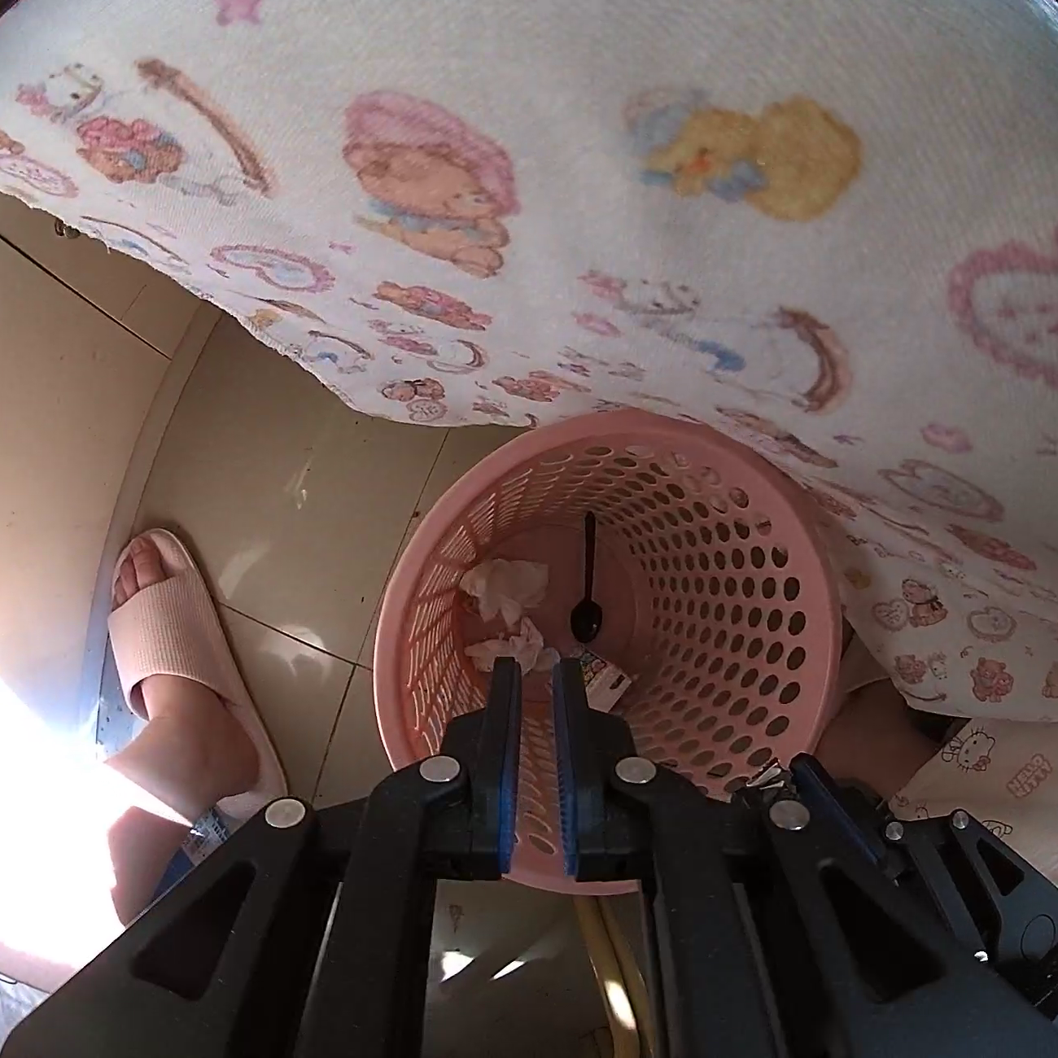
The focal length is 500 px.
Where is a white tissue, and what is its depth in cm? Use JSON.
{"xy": [503, 585], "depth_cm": 41.2}
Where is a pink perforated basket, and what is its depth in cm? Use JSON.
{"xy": [715, 589], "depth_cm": 33.2}
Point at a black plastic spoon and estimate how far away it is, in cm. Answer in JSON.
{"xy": [584, 622], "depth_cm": 42.6}
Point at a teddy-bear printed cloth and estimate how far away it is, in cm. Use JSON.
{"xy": [905, 262], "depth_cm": 3.0}
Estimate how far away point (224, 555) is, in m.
0.376
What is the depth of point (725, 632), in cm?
33.1
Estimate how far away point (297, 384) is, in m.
0.383
